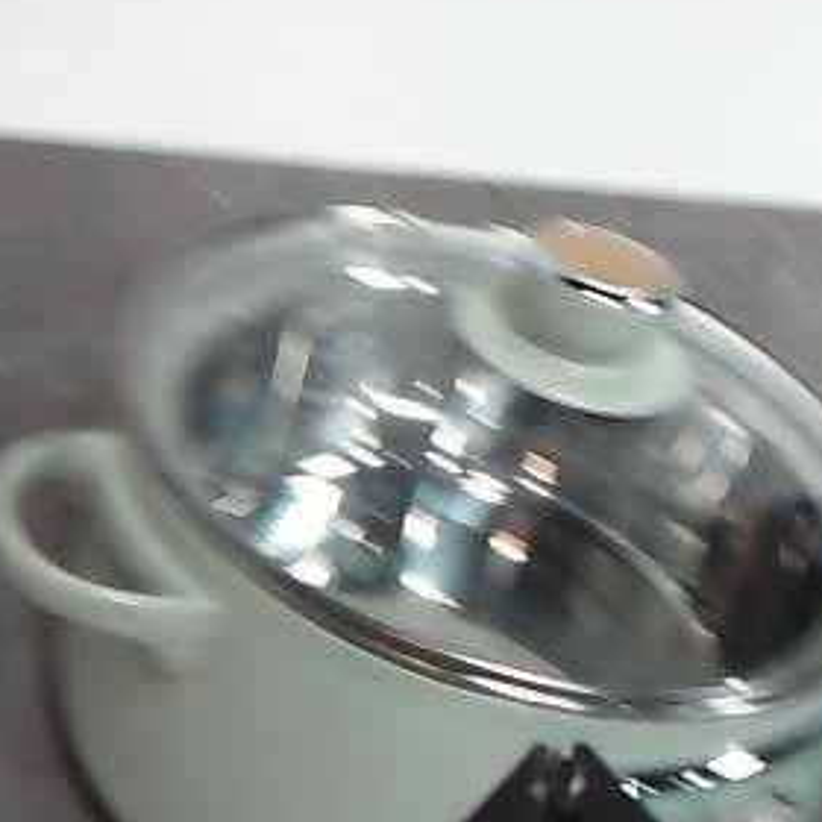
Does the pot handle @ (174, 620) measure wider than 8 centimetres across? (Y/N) N
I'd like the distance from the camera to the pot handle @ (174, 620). 31.6 centimetres
